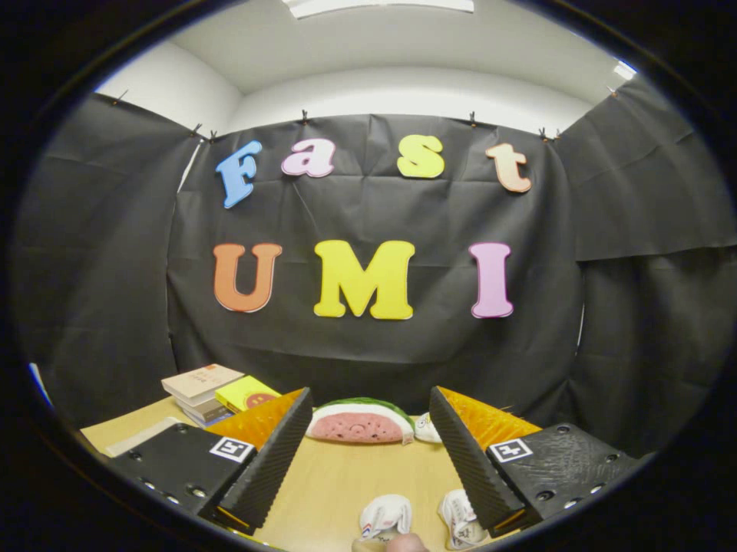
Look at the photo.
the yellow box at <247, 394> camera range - 602 millimetres
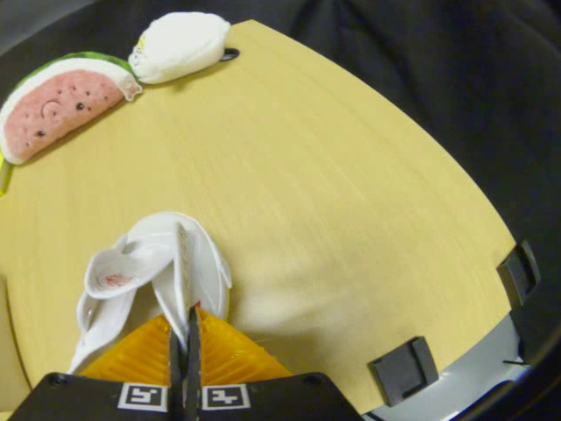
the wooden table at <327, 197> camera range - 312 millimetres
